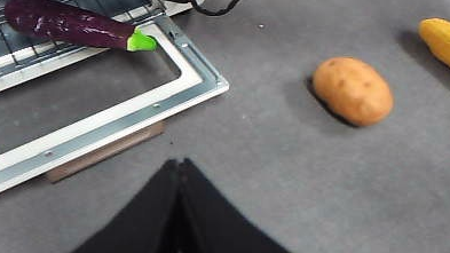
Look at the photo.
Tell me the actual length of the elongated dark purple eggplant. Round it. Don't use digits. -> Seventeen centimetres.
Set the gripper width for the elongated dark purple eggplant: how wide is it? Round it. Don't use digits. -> Four centimetres.
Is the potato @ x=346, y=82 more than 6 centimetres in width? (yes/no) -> Yes.
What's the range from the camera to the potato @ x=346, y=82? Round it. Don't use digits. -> Fifty-six centimetres.
